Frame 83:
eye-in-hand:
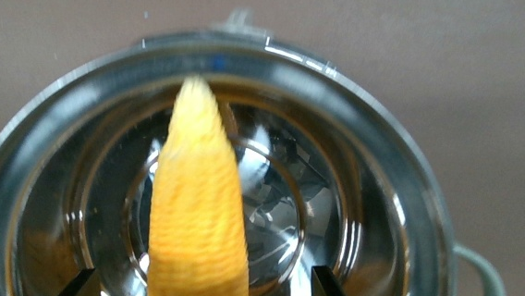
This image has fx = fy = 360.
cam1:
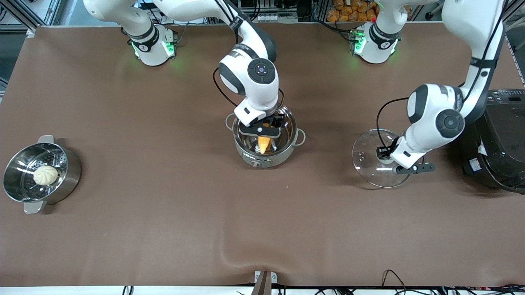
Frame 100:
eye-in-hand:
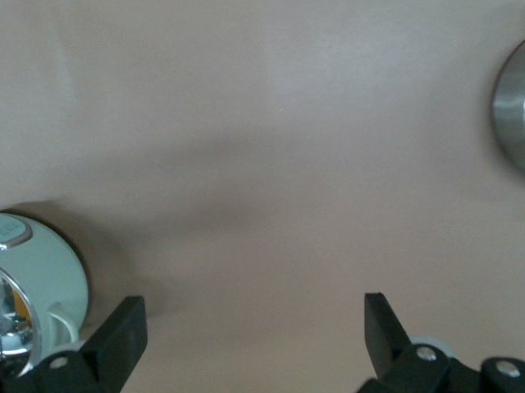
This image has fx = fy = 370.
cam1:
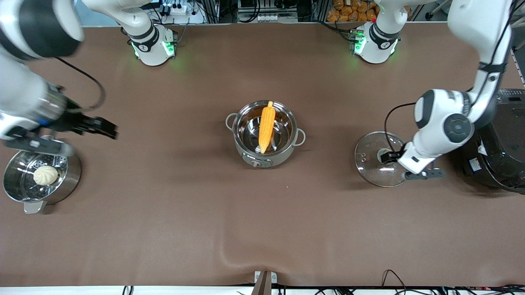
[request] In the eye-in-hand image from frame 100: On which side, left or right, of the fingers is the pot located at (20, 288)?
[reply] Left
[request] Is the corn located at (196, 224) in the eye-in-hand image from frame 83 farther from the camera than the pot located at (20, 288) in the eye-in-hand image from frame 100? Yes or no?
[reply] No
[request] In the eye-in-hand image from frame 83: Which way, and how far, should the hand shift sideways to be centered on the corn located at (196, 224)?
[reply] Left by 0.7 cm
